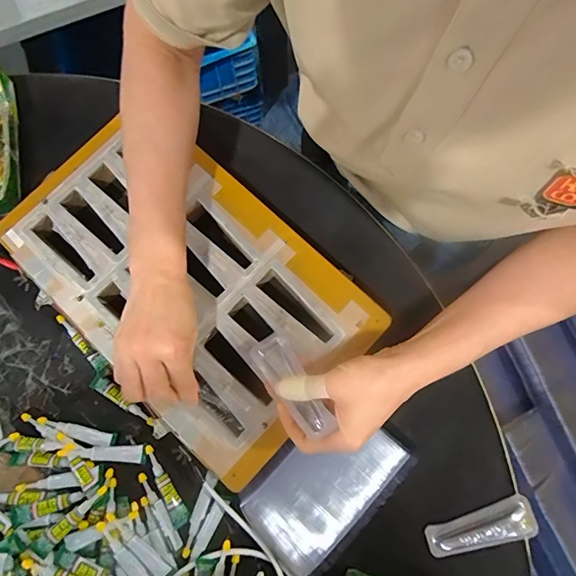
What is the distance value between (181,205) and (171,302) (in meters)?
0.09

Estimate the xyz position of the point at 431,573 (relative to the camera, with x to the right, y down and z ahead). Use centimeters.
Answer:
(13.5, 26.8, 38.7)

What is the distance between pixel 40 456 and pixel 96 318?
152mm

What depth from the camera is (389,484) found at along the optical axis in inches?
15.42

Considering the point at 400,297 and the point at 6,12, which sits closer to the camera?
the point at 400,297

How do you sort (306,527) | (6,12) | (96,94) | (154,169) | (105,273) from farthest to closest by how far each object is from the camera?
1. (6,12)
2. (96,94)
3. (105,273)
4. (306,527)
5. (154,169)

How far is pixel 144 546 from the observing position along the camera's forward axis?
1.293 ft

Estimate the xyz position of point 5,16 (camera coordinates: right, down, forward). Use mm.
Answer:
(-428, -411, 627)

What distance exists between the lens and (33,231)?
45.9 cm

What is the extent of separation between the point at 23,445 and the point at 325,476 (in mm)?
309

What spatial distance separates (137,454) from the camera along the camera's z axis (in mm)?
422

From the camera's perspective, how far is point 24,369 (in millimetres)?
449

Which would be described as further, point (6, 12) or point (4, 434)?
point (6, 12)

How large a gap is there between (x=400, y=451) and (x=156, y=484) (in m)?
0.24

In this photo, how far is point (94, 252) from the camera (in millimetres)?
437

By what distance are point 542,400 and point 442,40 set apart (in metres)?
0.56

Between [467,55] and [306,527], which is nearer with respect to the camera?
[467,55]

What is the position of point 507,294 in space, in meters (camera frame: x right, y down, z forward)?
(0.173, 0.005, 0.331)

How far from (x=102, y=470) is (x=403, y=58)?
44.1cm

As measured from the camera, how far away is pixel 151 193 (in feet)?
1.16

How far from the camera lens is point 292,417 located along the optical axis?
34.7cm

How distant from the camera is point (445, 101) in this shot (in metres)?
0.22

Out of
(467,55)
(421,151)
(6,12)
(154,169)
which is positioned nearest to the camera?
(467,55)
